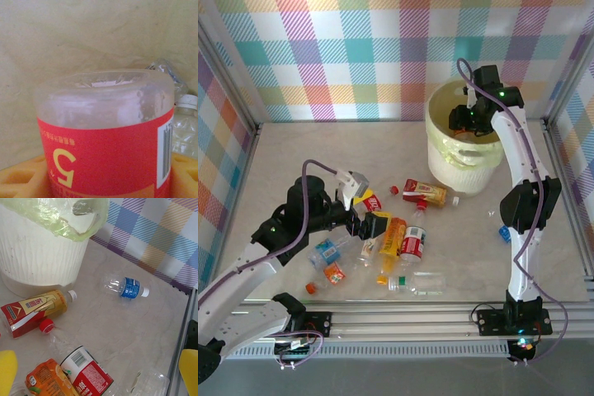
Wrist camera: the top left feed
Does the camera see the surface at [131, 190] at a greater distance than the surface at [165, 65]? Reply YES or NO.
NO.
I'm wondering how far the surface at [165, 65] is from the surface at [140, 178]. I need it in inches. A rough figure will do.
5 inches.
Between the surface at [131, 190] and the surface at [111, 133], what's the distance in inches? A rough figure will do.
1 inch.
